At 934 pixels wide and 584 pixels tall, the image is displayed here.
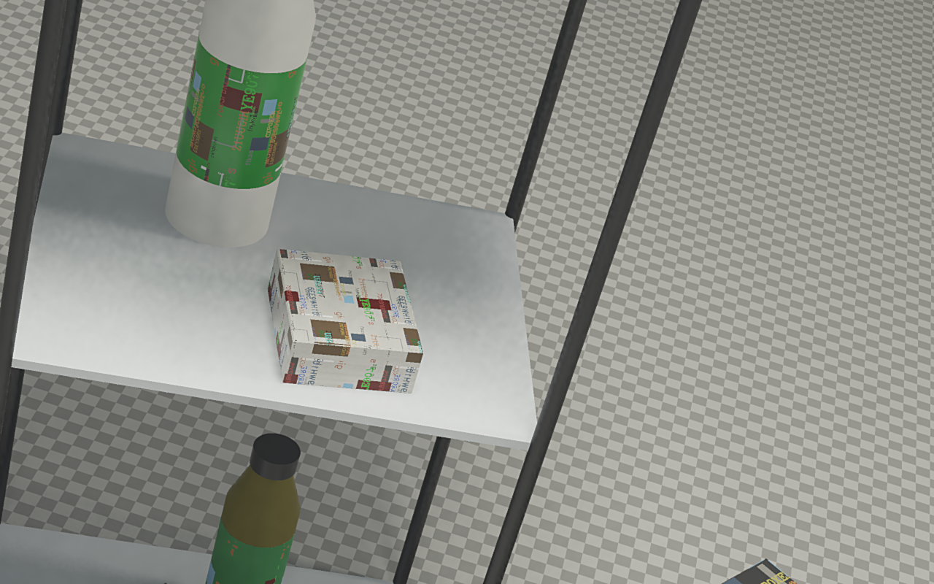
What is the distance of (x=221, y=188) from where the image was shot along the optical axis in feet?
3.767

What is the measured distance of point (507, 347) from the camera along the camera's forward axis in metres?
1.160

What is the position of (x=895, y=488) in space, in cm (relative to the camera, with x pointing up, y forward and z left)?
(-16.0, 169.2, -35.0)

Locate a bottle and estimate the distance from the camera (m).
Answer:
(259, 517), 1.298 m

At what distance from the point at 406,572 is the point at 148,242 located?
382 millimetres

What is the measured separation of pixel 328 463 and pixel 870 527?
1.435 ft

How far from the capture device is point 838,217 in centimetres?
203.4

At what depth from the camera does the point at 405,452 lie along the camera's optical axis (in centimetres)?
157.5

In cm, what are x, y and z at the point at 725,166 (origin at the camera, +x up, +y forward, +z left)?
(12.4, 206.3, -25.7)

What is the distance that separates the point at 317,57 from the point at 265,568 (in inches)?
32.58

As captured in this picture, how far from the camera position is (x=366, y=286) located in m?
1.123

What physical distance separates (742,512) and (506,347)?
20.31 inches

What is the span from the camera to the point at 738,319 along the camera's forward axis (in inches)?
72.46

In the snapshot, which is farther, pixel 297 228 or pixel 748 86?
pixel 748 86

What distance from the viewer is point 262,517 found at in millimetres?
1298

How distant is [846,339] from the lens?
1.858 m

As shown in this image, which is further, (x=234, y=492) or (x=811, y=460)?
(x=811, y=460)

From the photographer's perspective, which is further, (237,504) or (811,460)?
(811,460)
